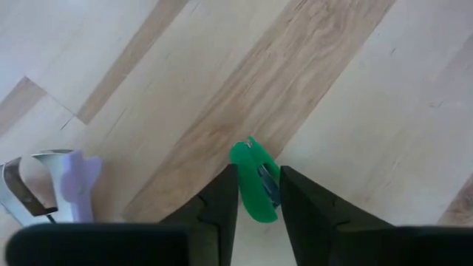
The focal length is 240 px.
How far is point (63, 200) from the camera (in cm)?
10.7
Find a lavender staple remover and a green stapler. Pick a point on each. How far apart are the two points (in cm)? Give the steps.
Lavender staple remover: pixel (55, 182), depth ≈ 10.5 cm
Green stapler: pixel (253, 183), depth ≈ 10.9 cm
Difference in the image plane ≈ 8.7 cm
Depth difference = 10.9 - 10.5 = 0.4 cm
Distance = sqrt(difference in the image plane^2 + depth difference^2) = sqrt(8.7^2 + 0.4^2) = 8.7 cm
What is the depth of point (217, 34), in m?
0.128
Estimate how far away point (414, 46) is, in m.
0.127
